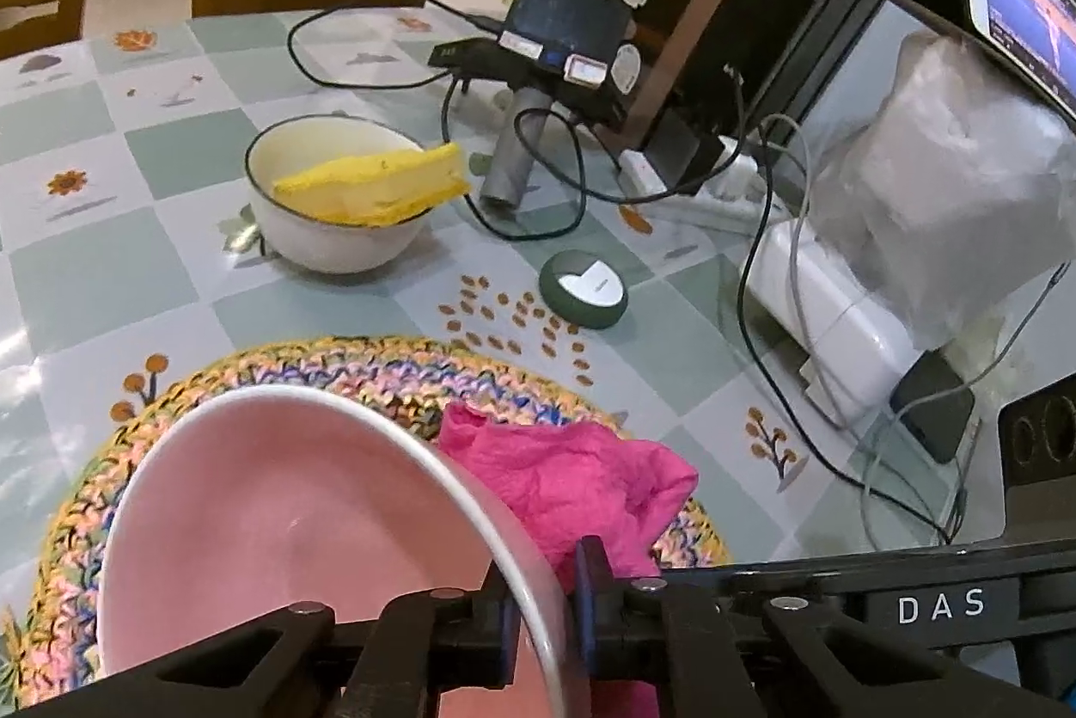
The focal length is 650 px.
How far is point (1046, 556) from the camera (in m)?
0.11
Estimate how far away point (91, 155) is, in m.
0.34
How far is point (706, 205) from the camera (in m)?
0.55
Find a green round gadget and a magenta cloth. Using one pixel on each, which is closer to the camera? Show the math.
Green round gadget: at (579, 283), depth ≈ 41.5 cm
Magenta cloth: at (575, 481), depth ≈ 17.1 cm
Comparison: 17.1 < 41.5
Closer: magenta cloth
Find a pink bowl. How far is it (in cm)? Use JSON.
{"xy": [278, 497], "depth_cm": 16.0}
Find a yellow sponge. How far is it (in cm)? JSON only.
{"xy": [374, 190], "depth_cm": 29.4}
